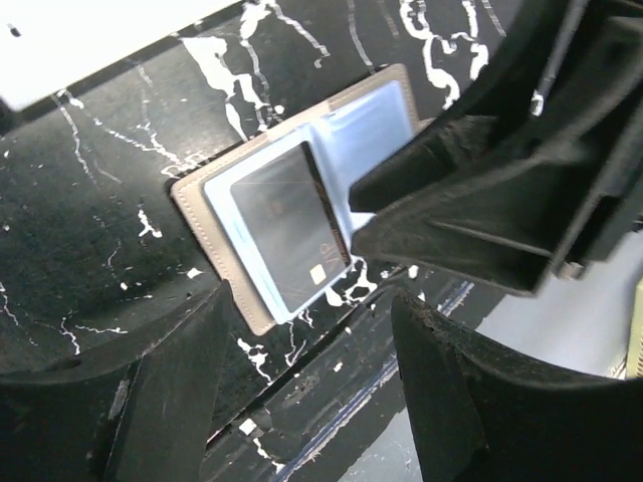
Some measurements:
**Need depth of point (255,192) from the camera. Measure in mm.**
210 mm

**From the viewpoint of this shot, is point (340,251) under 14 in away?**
yes

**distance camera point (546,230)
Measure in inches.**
6.0 in

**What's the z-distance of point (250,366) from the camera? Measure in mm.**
242 mm

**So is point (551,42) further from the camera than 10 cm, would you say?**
yes

